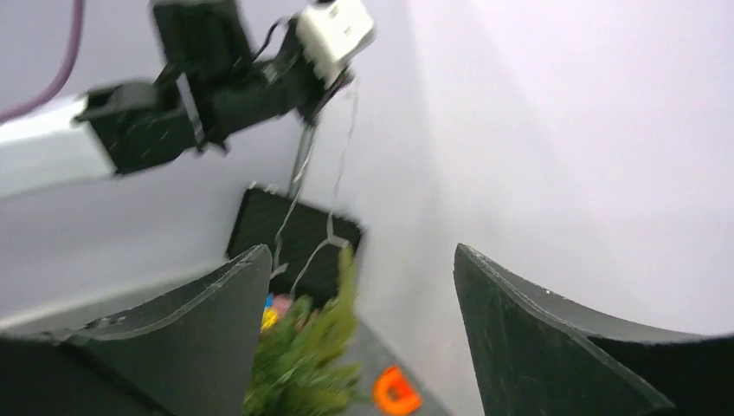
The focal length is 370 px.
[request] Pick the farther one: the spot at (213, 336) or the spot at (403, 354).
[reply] the spot at (403, 354)
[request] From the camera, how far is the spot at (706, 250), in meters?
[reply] 0.478 m
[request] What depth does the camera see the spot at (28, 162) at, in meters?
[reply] 0.279 m
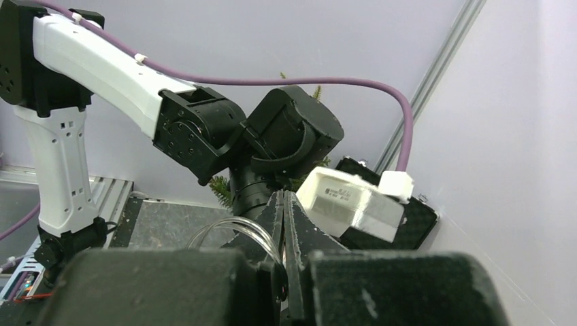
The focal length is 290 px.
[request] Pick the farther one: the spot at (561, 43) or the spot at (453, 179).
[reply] the spot at (453, 179)
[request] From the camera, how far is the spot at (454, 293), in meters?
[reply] 0.031 m
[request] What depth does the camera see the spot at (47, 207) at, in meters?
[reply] 0.429 m
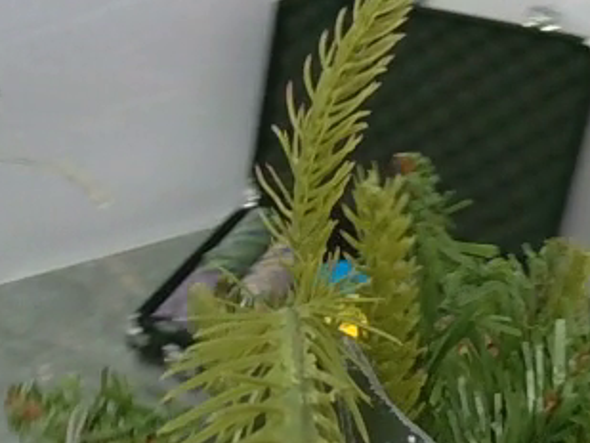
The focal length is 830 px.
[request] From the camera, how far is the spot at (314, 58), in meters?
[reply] 0.767 m
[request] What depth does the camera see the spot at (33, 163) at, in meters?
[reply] 0.796 m
